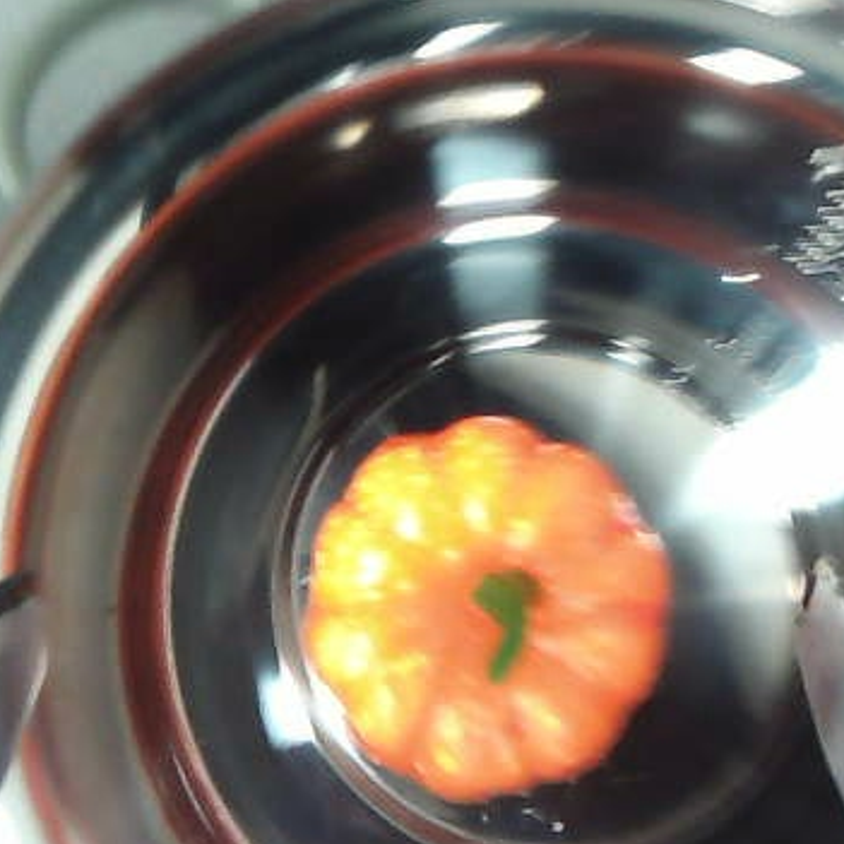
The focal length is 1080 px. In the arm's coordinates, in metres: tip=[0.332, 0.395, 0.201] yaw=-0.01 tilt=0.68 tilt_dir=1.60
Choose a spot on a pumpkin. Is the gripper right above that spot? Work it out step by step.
Pumpkin: pixel (491, 607)
Spot straight below the gripper: (432, 649)
Offset right in the image ~ 0.011 m
Offset up in the image ~ 0.008 m
Image right, in the arm's axes = (cos(yaw), sin(yaw)) = (cos(-0.01), sin(-0.01)) = (1.000, -0.010)
Image up, in the arm's axes = (-sin(yaw), cos(yaw)) = (0.010, 1.000)
Move = offset right * image right + offset up * image up = 0.011 * (1.000, -0.010) + 0.008 * (0.010, 1.000) = (0.011, 0.008) m
Goal = tip + move = (0.332, 0.395) + (0.011, 0.008) = (0.343, 0.403) m
Length of the move = sqrt(0.011**2 + 0.008**2) = 0.014 m
Lined up (within 0.02 m)? 0.014 < 0.02, so yes
